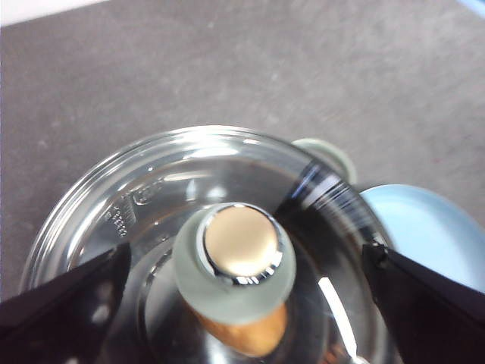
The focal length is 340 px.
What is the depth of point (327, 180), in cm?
28.5
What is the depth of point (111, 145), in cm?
42.6
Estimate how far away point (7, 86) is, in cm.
45.2
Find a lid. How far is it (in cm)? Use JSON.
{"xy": [137, 199], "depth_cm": 26.6}
